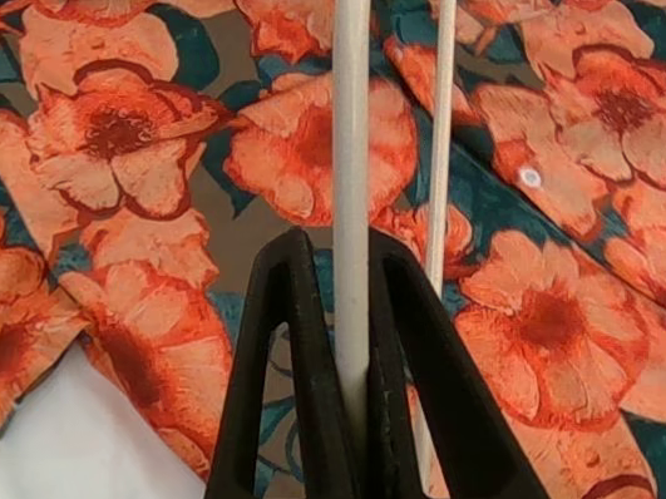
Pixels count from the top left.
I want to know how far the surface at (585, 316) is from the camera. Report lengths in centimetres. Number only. 41.5
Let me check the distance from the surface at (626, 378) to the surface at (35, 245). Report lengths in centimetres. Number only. 29.3
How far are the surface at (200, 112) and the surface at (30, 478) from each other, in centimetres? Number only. 20.3
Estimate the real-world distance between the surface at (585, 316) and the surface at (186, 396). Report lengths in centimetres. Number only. 20.3
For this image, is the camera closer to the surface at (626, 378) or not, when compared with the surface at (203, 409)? No
